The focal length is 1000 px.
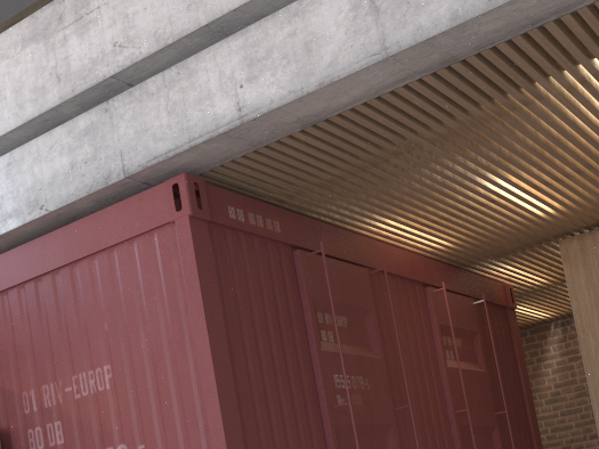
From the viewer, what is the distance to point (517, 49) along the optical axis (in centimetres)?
488

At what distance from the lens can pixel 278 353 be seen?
557 cm

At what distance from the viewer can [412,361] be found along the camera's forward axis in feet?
23.3

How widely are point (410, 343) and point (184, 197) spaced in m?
2.58

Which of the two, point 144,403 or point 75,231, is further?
point 75,231

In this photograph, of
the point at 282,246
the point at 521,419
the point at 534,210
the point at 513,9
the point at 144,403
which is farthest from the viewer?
the point at 521,419

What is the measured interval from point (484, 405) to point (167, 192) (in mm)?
3761

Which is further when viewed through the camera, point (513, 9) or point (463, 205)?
point (463, 205)

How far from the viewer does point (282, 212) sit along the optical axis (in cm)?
605

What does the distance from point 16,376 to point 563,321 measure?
7.85 metres

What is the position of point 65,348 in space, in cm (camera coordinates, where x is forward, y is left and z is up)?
(552, 131, -68)

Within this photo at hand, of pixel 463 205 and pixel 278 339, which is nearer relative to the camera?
pixel 278 339

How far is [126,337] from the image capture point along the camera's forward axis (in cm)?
531

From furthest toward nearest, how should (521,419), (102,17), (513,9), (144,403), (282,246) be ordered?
(521,419) > (282,246) > (102,17) > (144,403) > (513,9)

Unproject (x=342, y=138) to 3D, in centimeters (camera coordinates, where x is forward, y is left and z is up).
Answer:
(547, -22, 44)

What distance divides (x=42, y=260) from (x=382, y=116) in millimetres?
2044

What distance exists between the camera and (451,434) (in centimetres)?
733

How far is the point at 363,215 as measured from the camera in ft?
22.1

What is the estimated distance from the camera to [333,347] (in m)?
6.09

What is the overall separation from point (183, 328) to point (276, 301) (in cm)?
79

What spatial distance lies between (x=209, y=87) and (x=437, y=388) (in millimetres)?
3235

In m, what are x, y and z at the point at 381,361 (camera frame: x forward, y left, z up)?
(6.57, -0.54, -0.89)

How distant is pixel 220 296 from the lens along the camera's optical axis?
5.25 meters
